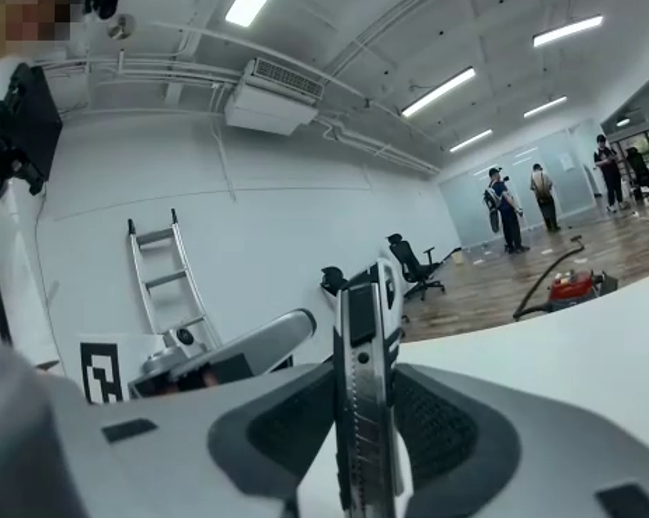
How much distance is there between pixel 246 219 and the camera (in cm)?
231.0

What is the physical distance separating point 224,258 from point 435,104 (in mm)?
5294

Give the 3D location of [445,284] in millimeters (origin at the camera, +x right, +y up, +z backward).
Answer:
(2190, -481, -3461)

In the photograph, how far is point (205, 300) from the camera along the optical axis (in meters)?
1.834

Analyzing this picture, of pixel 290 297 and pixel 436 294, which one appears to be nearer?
pixel 290 297

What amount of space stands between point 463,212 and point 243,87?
618.7 centimetres

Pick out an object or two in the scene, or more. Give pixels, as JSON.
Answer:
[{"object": "utility knife", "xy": [363, 437]}]

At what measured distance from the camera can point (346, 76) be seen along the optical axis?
270.8cm

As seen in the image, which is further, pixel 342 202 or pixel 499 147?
pixel 499 147

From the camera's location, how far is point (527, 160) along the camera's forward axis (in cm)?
395.3

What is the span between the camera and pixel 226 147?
235.4 centimetres

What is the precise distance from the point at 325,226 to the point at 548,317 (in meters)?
2.785

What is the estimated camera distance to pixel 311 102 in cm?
233.0

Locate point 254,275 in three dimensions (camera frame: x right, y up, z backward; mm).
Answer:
(-733, -166, -2206)

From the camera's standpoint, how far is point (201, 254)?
1.931 meters

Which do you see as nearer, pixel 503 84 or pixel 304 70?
pixel 304 70

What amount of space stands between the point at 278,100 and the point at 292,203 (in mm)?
1250

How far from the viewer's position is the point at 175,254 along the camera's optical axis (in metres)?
1.772
